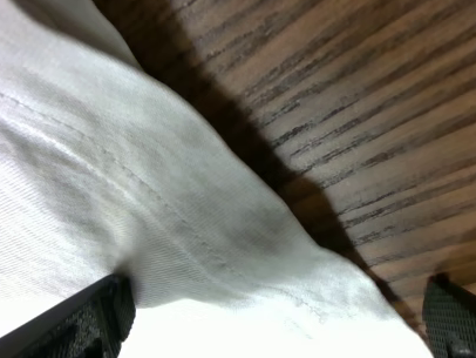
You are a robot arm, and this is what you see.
Query: Give the two-axis move, ignoring depth, that centers the gripper on the white cloth seen at 77,183. (in centimeters) Tell me briefly.
Result: Slide 4.0 centimetres left and 3.4 centimetres up.
